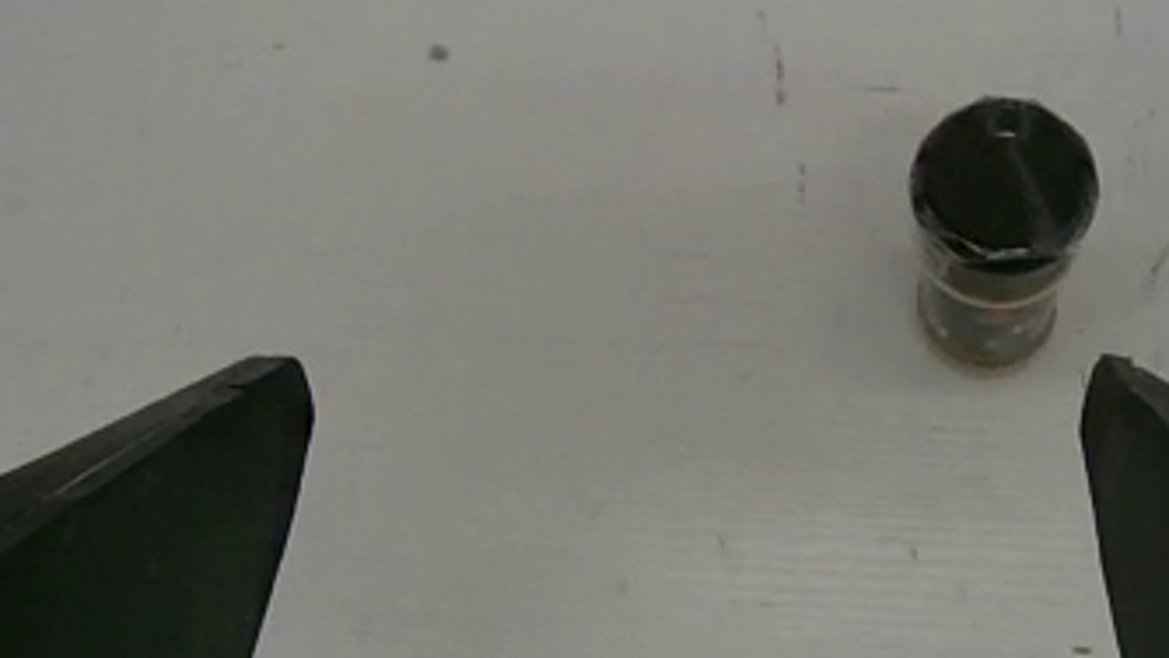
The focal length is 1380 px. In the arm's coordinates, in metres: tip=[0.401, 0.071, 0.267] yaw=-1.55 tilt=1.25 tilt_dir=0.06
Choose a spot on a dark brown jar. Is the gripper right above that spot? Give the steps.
Dark brown jar: pixel (1002, 232)
Where the gripper would land: (844, 618)
Gap right in the image ≈ 0.043 m
Gap up in the image ≈ 0.070 m
Image right, in the arm's axes = (cos(yaw), sin(yaw)) = (cos(-1.55), sin(-1.55)) = (0.021, -1.000)
Image up, in the arm's axes = (-sin(yaw), cos(yaw)) = (1.000, 0.021)
Move = gap right × image right + gap up × image up = 0.043 × (0.021, -1.000) + 0.070 × (1.000, 0.021) = (0.071, -0.042) m
New position = tip + move = (0.401, 0.071) + (0.071, -0.042) = (0.472, 0.029) m
Distance to move = √(0.071² + (-0.042)²) = 0.082 m
Lined up (within 0.02 m)? 0.082 ≥ 0.02, so no
